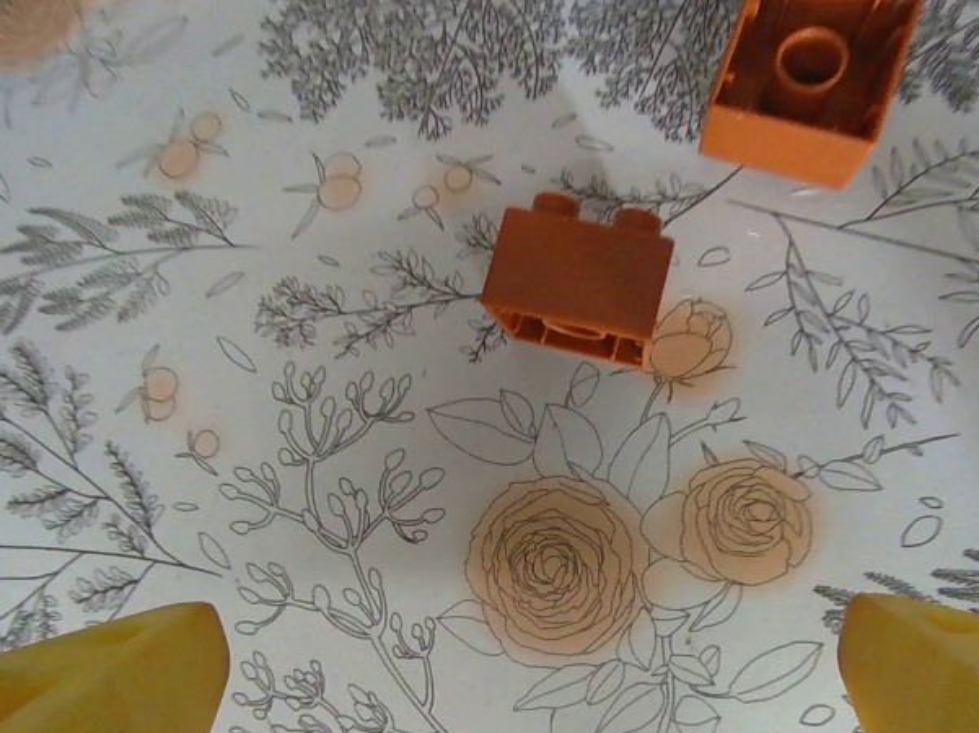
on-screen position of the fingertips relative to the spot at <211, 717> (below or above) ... above
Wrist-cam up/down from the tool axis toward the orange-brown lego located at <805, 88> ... up
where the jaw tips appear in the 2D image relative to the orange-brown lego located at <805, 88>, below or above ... below
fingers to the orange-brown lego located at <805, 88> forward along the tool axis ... 0.06 m
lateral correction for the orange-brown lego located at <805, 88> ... right
